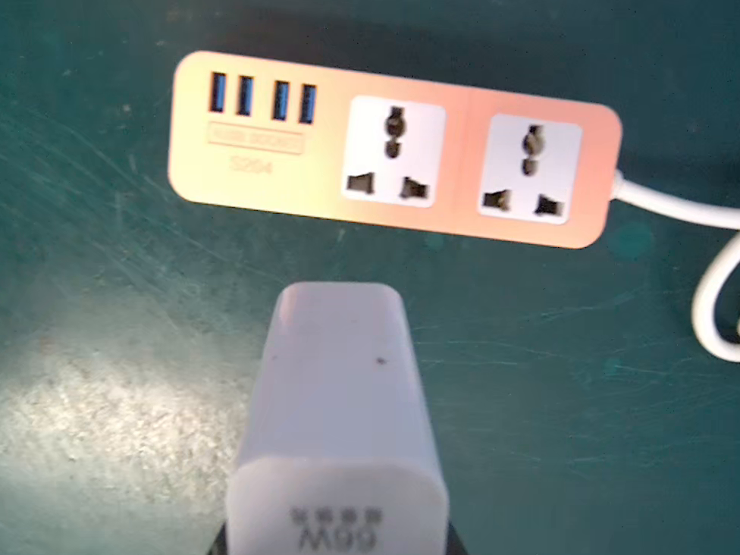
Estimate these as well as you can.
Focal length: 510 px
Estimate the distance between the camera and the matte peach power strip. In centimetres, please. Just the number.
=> 18.0
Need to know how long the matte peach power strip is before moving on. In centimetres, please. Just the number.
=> 16.0
